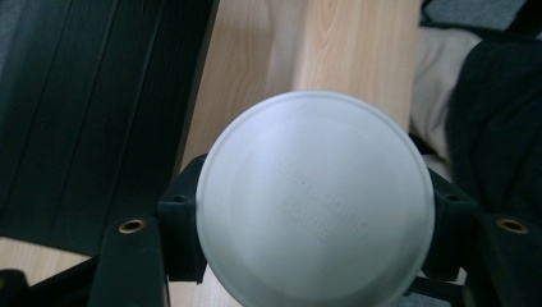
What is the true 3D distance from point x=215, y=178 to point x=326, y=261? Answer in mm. 37
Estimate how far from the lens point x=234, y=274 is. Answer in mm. 74
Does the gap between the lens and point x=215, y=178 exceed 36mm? yes
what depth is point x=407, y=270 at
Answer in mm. 71
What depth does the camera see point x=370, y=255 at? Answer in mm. 73
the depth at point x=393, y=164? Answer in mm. 76
